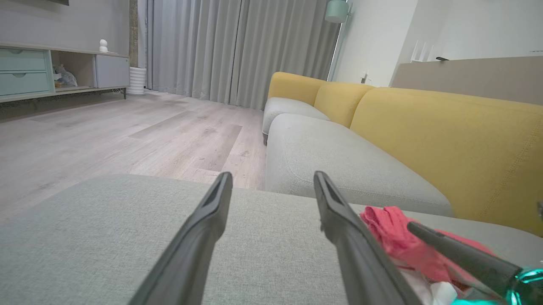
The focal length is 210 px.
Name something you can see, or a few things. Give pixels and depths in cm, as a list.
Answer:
- yellow backrest (445, 140): 75.2 cm

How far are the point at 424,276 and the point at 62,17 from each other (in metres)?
2.992

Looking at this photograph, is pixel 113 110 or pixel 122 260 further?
pixel 113 110

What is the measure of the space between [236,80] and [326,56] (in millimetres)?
1497

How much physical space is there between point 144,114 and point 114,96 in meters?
0.841

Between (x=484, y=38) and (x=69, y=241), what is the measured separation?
6.595ft

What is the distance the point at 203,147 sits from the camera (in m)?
1.538

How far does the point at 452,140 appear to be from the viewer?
28.43 inches

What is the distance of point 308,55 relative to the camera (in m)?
3.295

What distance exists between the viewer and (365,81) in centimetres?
209.8

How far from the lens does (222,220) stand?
0.276 ft

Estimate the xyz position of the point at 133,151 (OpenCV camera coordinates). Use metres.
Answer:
(-0.829, -0.057, 1.240)

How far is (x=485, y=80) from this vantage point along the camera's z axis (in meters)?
0.922

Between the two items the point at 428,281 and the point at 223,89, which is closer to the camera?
the point at 428,281

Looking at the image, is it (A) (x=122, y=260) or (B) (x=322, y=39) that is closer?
(A) (x=122, y=260)

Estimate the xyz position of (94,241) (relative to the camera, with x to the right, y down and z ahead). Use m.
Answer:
(-0.198, 0.091, 0.225)

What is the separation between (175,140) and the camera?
1539mm

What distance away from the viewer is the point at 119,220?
26.2 centimetres
